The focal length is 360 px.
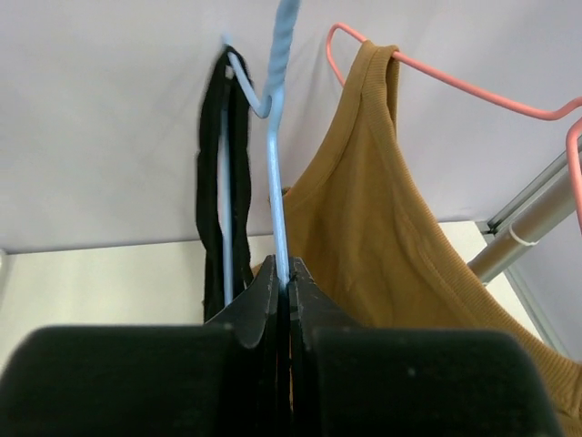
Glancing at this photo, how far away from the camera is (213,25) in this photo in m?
0.297

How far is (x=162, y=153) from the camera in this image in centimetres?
40.2

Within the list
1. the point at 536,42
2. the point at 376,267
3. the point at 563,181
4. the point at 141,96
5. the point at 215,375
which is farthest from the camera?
the point at 536,42

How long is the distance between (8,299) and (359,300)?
458mm

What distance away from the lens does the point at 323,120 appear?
0.411 m

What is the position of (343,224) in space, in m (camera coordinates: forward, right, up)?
(0.331, 0.048, -0.002)

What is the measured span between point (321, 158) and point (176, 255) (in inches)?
12.37

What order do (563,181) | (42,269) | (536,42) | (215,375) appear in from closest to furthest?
(215,375), (563,181), (536,42), (42,269)

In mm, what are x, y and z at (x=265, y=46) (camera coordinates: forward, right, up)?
(321, -25, 159)

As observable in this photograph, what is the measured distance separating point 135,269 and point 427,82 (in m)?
0.462

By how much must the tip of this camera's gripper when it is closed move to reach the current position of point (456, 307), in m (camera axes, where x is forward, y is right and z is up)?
(0.073, 0.106, -0.035)

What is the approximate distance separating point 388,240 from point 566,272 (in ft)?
1.693

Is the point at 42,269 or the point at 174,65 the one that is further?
the point at 42,269

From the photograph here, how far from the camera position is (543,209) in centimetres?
22.9

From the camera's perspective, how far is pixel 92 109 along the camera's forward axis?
339 millimetres

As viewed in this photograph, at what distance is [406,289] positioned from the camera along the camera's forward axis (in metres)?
0.273

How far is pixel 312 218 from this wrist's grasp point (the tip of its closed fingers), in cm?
24.7

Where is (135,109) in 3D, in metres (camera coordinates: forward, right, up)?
(0.348, -0.155, 0.111)

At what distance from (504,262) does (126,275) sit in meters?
0.471

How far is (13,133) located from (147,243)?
242mm

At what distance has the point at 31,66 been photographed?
29.4 cm

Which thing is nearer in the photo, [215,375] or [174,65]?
[215,375]

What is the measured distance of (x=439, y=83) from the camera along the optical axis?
1.315 ft

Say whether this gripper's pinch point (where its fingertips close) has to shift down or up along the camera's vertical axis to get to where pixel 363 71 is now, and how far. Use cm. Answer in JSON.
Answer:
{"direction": "up", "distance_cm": 13.1}

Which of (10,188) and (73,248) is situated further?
(73,248)

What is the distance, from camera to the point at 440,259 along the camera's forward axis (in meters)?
0.229

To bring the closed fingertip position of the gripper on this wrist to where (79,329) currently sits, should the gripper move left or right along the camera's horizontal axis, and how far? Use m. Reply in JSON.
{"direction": "left", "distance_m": 0.019}
